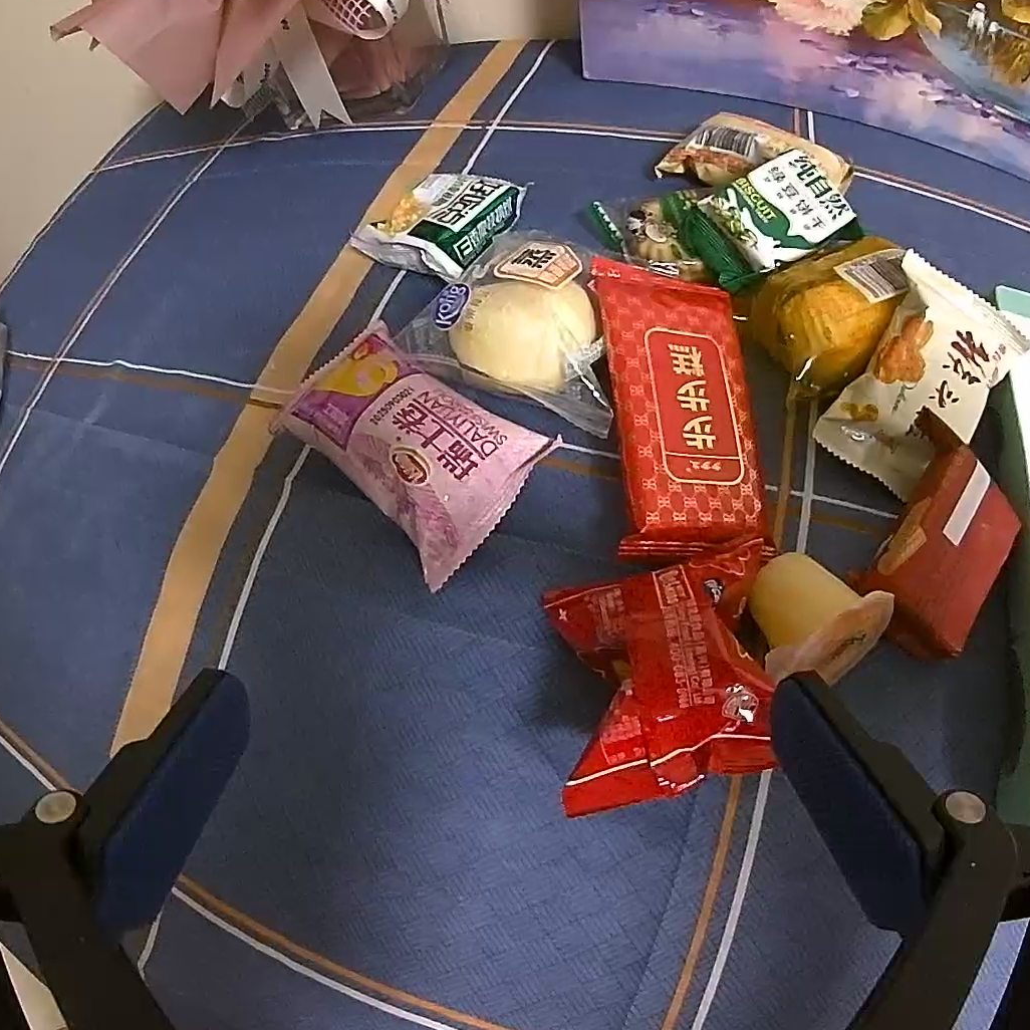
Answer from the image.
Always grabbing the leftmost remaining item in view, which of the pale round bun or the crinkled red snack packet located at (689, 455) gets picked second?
the crinkled red snack packet
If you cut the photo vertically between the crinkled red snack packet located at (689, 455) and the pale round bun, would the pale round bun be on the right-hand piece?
no
